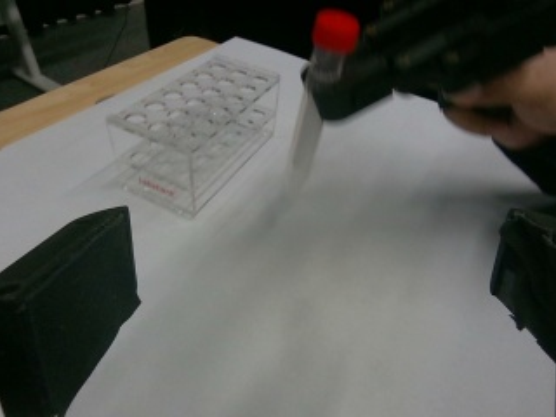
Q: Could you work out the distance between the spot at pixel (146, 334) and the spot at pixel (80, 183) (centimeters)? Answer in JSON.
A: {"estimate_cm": 17.1}
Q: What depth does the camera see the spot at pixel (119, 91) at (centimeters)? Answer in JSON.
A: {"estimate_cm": 50.5}
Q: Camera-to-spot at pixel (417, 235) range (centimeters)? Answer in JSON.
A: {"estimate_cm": 33.8}
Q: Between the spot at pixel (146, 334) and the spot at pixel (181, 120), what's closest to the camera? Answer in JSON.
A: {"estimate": "spot at pixel (146, 334)"}
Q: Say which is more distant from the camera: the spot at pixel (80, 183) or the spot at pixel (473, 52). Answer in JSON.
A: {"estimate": "spot at pixel (80, 183)"}
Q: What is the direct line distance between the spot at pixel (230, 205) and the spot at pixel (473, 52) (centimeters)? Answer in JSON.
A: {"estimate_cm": 22.6}
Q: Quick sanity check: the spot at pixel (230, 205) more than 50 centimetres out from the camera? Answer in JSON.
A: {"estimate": false}
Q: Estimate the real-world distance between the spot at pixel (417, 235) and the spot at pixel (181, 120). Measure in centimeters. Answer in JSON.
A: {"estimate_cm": 22.7}
